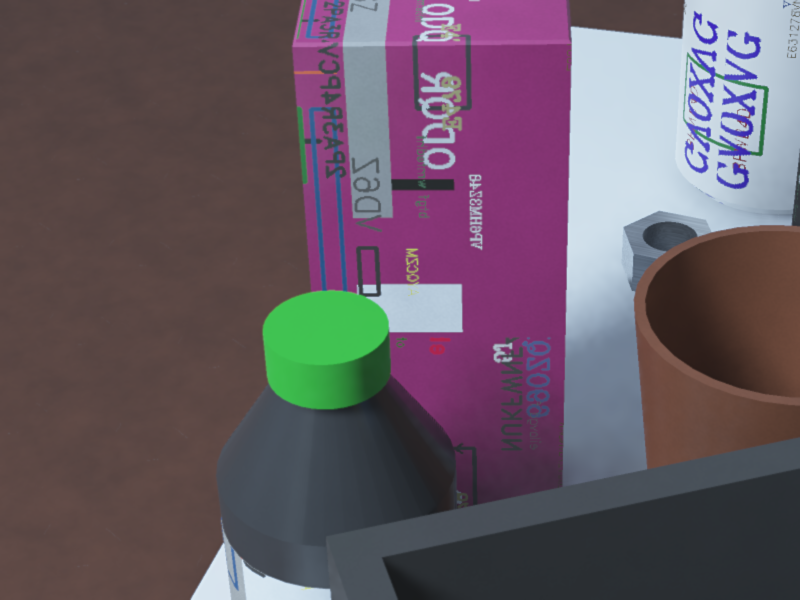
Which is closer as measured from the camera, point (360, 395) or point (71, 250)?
point (360, 395)

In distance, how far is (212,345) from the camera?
1.907 m

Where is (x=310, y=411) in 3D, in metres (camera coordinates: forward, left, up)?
(0.423, 0.021, -0.026)

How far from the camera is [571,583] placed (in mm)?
408

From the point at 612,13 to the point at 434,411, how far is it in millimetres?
2081

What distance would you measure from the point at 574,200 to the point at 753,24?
0.107m

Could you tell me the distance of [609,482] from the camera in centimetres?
40.5

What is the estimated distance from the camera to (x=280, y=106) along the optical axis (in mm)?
2331

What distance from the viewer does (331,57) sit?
1.447 feet

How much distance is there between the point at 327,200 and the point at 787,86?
10.71 inches

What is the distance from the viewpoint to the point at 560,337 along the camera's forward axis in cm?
48.7

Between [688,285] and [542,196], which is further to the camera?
[688,285]

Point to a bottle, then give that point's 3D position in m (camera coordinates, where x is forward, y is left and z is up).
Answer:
(324,449), at (0.423, 0.018, -0.035)

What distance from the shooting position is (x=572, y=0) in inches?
100.64

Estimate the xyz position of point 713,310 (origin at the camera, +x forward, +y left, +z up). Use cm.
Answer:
(50.6, -8.9, -0.3)

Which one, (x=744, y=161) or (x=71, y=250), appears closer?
(x=744, y=161)

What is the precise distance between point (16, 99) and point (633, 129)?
1.722 metres

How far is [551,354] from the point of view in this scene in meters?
0.491
